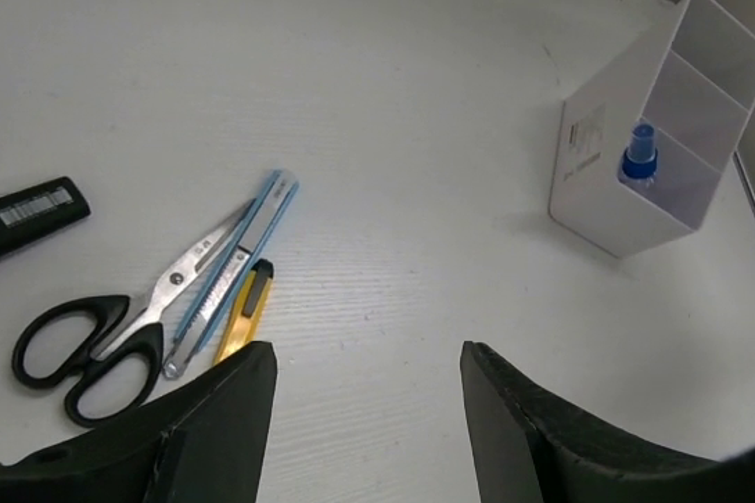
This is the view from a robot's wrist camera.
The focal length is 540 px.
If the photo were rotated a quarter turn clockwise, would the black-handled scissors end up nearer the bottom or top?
top

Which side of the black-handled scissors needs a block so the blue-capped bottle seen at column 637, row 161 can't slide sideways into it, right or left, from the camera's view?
right

